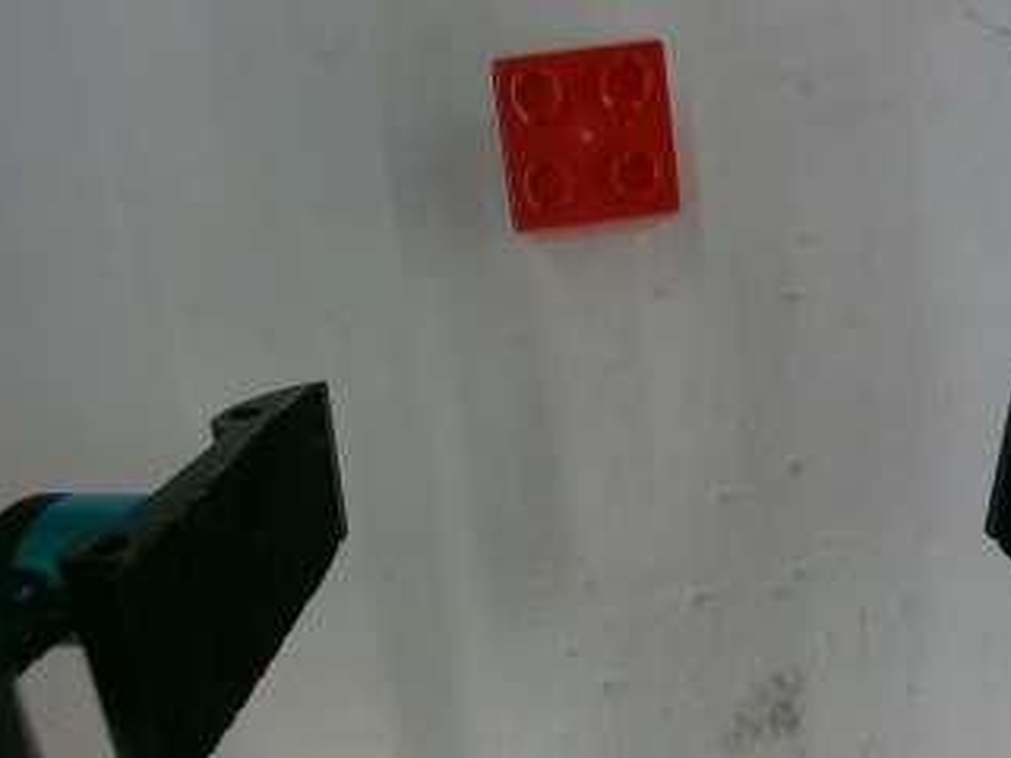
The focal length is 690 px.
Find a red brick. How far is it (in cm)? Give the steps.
Position in the image: (586, 137)
Edge pixels: (577, 51), (597, 223)
Size in the image = √((597 − 577)² + (223 − 51)²) = 173 px
Real size ≈ 3.0 cm
Distance from the camera = focal length × real size / size in the image = 690 × 3.0 / 173 = 12.0 cm
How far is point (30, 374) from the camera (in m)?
0.156
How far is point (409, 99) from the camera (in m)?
0.150
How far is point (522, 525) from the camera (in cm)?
16.3
